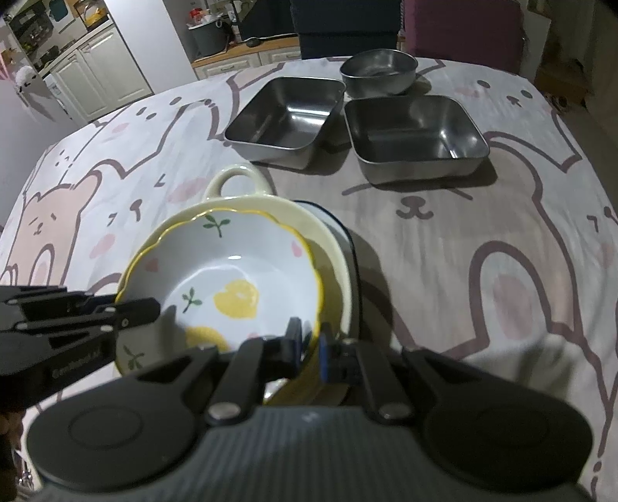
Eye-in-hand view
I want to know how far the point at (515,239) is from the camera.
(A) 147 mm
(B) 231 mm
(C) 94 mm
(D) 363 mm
B
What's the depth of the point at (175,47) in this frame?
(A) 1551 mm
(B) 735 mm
A
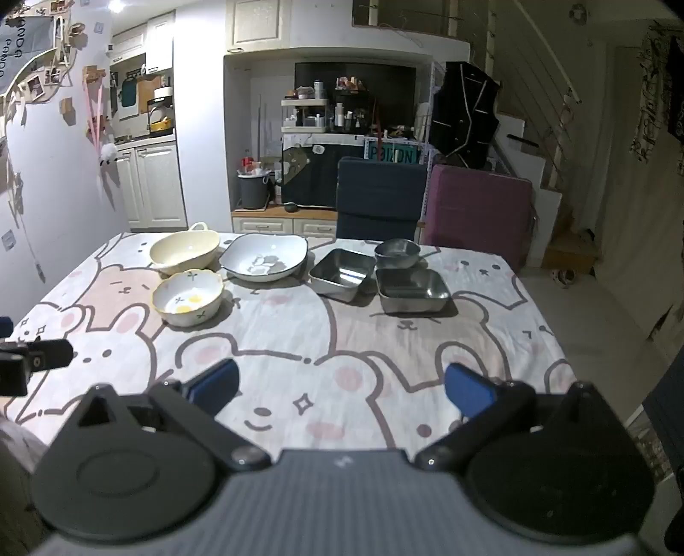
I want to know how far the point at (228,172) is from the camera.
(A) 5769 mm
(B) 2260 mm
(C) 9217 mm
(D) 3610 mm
B
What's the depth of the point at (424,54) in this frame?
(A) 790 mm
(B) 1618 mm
B
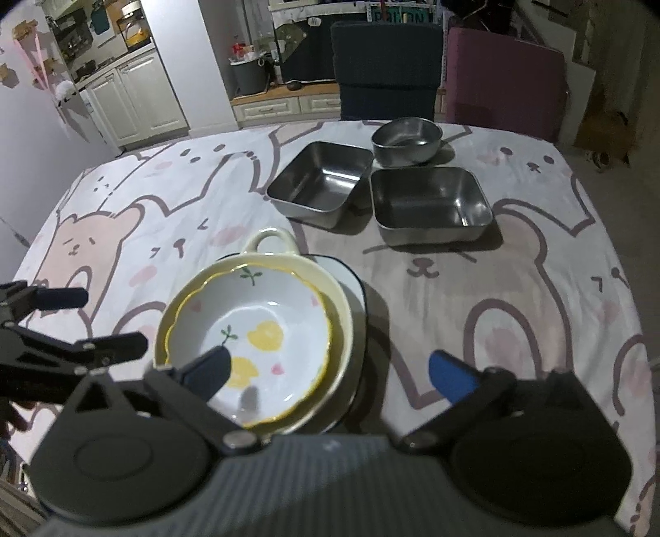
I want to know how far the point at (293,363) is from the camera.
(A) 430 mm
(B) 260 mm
B
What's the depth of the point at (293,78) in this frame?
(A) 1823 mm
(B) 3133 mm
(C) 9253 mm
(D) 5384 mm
A
